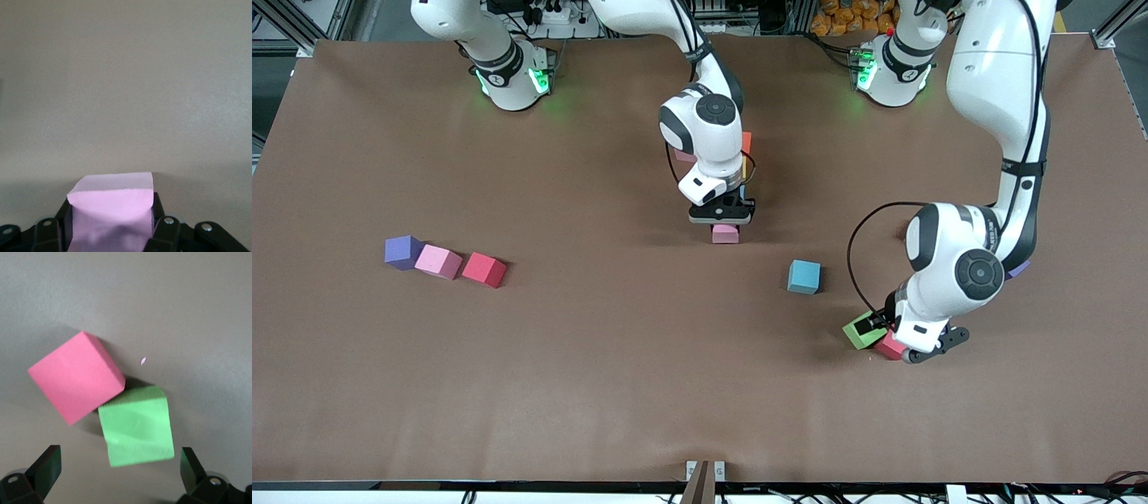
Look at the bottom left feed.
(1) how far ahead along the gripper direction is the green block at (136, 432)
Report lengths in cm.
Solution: 1.8 centimeters.
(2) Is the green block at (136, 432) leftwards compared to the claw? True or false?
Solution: False.
